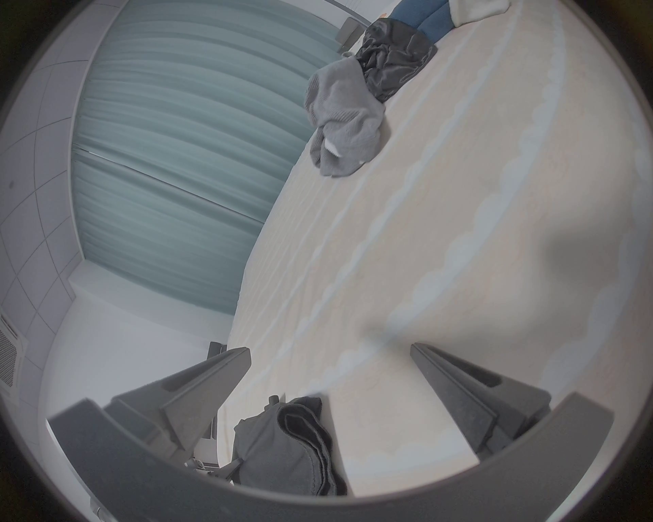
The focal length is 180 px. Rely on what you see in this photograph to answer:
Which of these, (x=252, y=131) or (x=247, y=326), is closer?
(x=247, y=326)

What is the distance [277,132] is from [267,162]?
23.4 centimetres

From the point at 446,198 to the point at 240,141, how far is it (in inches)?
57.89

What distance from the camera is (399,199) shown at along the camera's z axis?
139 millimetres

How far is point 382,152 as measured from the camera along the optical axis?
7.30 inches

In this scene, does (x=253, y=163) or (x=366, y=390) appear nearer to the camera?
(x=366, y=390)

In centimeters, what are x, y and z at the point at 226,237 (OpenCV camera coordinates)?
(-95.5, -22.9, 155.3)

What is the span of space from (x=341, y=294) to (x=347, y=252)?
0.145 ft

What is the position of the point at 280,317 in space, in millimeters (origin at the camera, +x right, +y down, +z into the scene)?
(-78, 96, 289)

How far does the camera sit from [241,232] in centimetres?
154.4

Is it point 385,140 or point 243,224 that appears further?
point 243,224

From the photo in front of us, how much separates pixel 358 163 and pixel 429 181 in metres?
0.128

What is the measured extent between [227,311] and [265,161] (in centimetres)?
202.0

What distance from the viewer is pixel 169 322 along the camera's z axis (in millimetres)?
1726

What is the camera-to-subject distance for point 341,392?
0.397 feet

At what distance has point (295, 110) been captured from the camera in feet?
3.298

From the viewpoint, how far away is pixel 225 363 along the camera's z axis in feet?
0.217

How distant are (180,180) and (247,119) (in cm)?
74.9

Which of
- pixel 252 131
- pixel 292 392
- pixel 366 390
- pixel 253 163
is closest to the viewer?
pixel 366 390

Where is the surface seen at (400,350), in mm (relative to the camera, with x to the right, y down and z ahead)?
(45, 55, 97)

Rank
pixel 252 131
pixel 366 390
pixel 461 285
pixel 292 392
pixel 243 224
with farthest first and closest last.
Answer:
pixel 243 224 → pixel 252 131 → pixel 292 392 → pixel 366 390 → pixel 461 285

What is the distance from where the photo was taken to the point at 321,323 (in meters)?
0.179

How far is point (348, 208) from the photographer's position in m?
0.211
